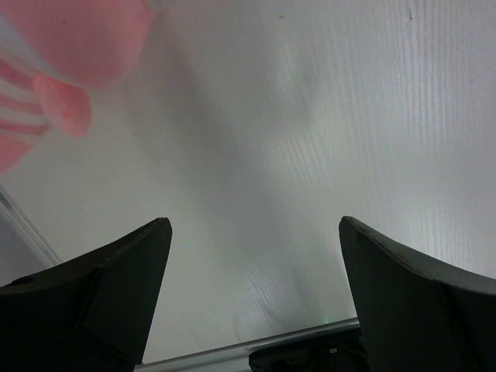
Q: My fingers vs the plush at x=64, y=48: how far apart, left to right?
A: That's 8.9cm to the left.
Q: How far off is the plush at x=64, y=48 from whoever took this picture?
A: Around 14.0cm.
